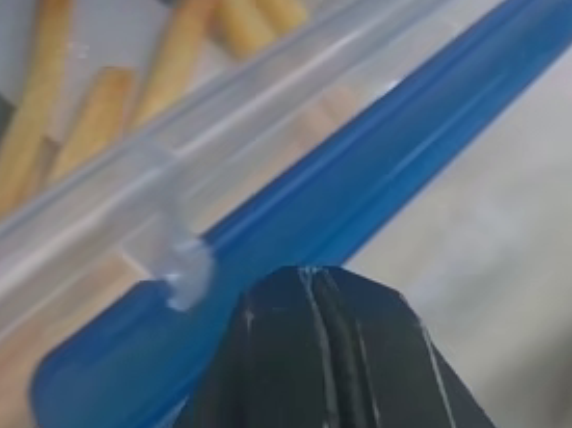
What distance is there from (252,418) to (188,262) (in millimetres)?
43

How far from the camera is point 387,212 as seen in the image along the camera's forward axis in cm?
13.8

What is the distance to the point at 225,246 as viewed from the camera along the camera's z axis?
0.11m

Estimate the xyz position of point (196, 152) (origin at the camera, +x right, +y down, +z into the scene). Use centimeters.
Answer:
(-1.2, -0.8, 10.7)

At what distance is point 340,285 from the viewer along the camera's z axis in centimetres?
8.1

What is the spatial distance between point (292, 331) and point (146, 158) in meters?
0.04

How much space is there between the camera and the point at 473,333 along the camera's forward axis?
0.20 metres

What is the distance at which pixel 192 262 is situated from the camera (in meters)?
0.11

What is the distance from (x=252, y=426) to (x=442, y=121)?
0.303ft

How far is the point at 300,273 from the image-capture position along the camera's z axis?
0.08m

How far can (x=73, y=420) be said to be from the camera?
0.10 meters

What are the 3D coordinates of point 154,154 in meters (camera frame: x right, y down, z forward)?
(-0.017, -0.007, 0.104)

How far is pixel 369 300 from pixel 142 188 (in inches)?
1.41

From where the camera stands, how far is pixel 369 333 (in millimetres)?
74

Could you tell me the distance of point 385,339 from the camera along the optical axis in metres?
0.07

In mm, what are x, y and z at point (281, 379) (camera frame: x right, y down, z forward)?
(0, 14, 68)
